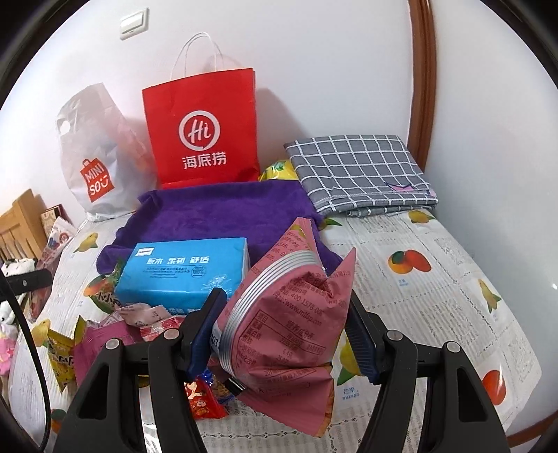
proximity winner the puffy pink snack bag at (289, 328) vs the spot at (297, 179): puffy pink snack bag at (289, 328)
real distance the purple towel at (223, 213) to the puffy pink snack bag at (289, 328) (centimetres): 35.0
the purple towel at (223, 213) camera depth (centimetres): 39.3
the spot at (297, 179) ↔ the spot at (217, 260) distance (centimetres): 27.0
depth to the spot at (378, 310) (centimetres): 22.9
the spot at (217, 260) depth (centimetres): 21.6
